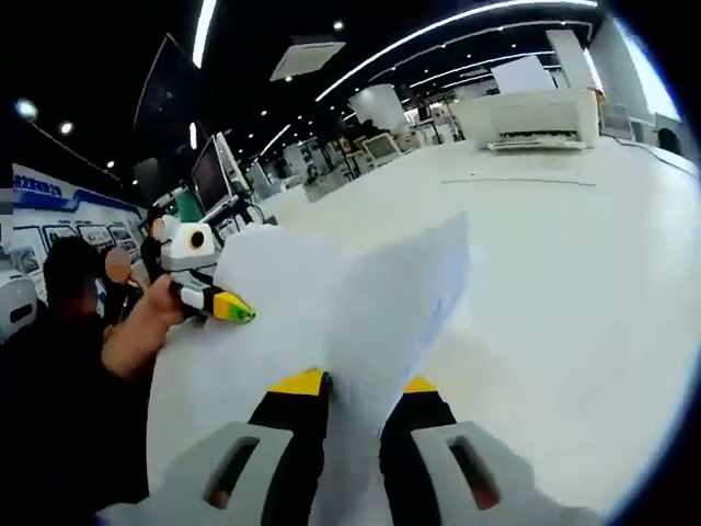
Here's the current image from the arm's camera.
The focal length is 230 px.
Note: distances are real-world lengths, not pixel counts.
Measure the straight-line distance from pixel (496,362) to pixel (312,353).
I get 5 in.

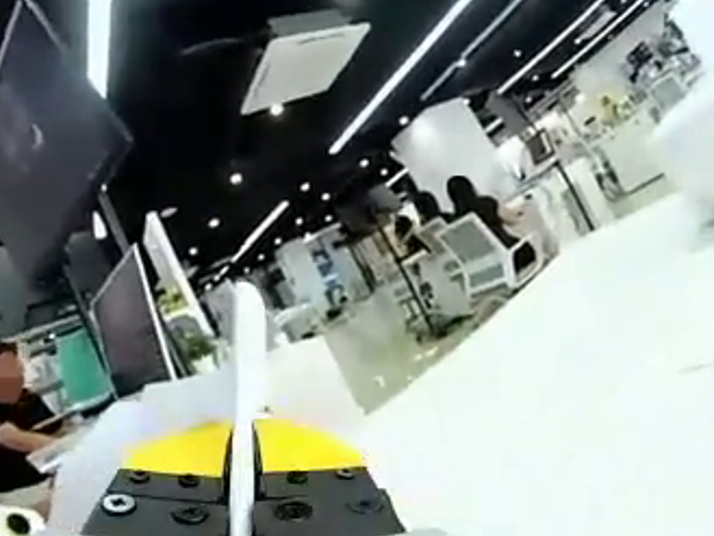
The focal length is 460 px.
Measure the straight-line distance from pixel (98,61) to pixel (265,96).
I get 62 in.

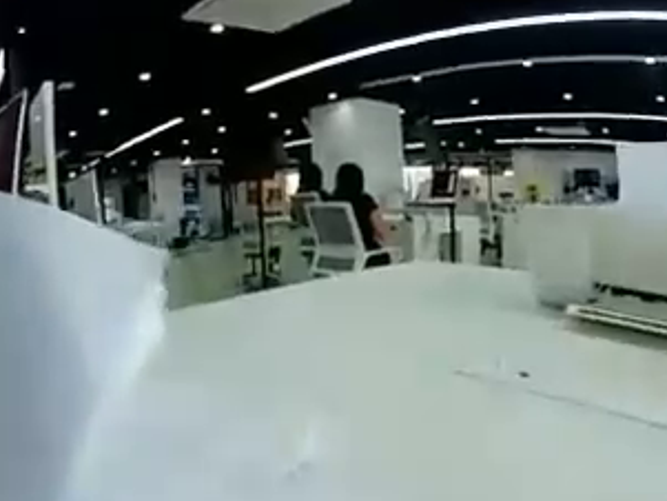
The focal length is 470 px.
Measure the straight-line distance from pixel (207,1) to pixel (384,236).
I get 86 in.

